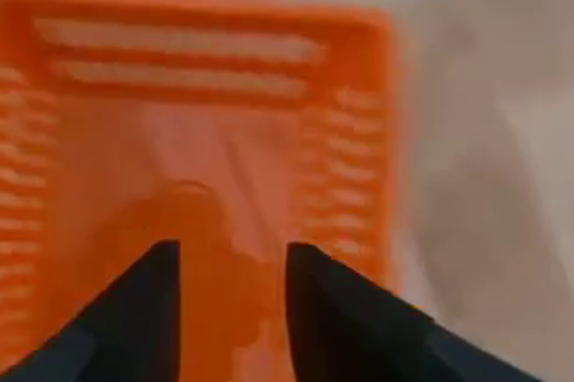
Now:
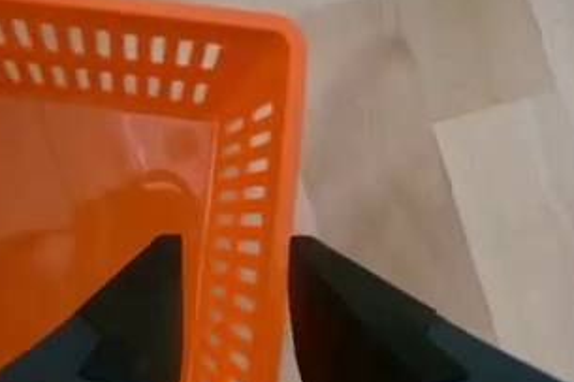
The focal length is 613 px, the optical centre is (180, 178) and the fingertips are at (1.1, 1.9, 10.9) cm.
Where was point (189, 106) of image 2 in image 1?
[279, 99]
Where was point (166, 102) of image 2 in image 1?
[258, 96]
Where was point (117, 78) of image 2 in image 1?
[215, 75]
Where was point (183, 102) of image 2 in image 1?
[274, 95]
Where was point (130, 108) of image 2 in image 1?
[223, 103]
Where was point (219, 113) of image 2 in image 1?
[308, 105]
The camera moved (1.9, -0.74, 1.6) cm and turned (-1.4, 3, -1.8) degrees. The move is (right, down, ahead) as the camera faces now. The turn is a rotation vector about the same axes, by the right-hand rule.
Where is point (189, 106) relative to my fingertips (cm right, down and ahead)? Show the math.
Match in image 1: (279, 99)
Lens distortion: small
Without the rotation = (279, 99) rotated by (1.4, -3, 1.8) degrees = (249, 87)
Disparity in x = 249 - 189 = 60 px
Pixels from centre = 249 - 180 = 69 px
Depth = (focal length * move right - pixels from centre * move ahead) / disparity = (613 * 1.9 - 69 * 1.6) / 60 = (1164.7 - 110.4) / 60 = 1054.3 / 60 = 17.6 cm
Right of the camera = (x - centre x) * depth / focal length = (189 - 180) * 17.6 / 613 = 0.3 cm
Down from the camera = (y - centre y) * depth / focal length = (106 - 178) * 17.6 / 613 = -2.1 cm
From the fingertips = (right, down, depth) - fingertips = (0.3, -2.1, 17.6) - (1.1, 1.9, 10.9) = (-0.8, -4.0, 6.7) cm
Between the fingers? no
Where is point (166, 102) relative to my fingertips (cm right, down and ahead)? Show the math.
Match in image 1: (258, 96)
Lens distortion: small
Without the rotation = (258, 96) rotated by (1.4, -3, 1.8) degrees = (229, 83)
Disparity in x = 229 - 166 = 63 px
Pixels from centre = 229 - 180 = 49 px
Depth = (focal length * move right - pixels from centre * move ahead) / disparity = (613 * 1.9 - 49 * 1.6) / 63 = (1164.7 - 78.4) / 63 = 1086.3 / 63 = 17.2 cm
Right of the camera = (x - centre x) * depth / focal length = (166 - 180) * 17.2 / 613 = -0.4 cm
Down from the camera = (y - centre y) * depth / focal length = (102 - 178) * 17.2 / 613 = -2.1 cm
From the fingertips = (right, down, depth) - fingertips = (-0.4, -2.1, 17.2) - (1.1, 1.9, 10.9) = (-1.5, -4.0, 6.3) cm
Between the fingers? no
